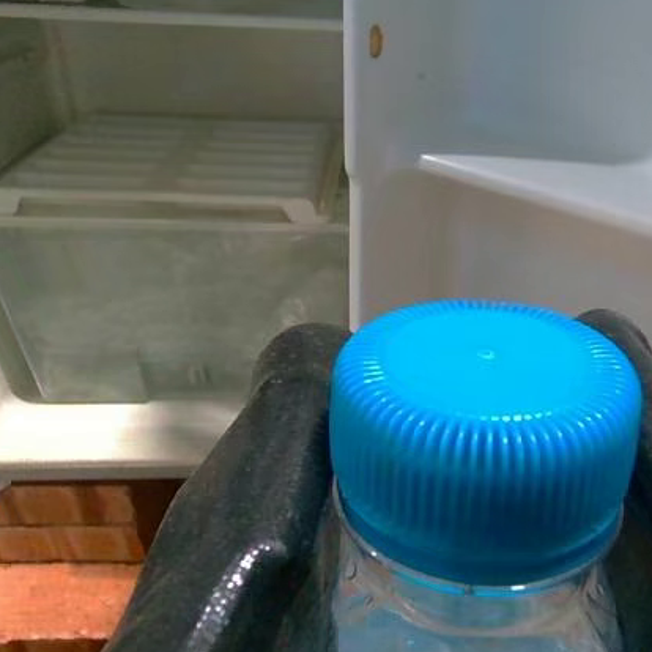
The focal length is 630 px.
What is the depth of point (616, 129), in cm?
32.3
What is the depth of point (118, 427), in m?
0.681
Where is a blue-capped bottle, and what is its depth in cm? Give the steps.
Location: (485, 418)
Edge pixels: (336, 499), (622, 499)
Apparent span = 622 - 336 = 286 px
True span ≈ 2.9 cm
Distance from the camera = focal length * true span / apparent span = 630 * 2.9 / 286 = 6.4 cm
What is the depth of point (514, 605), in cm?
6.3
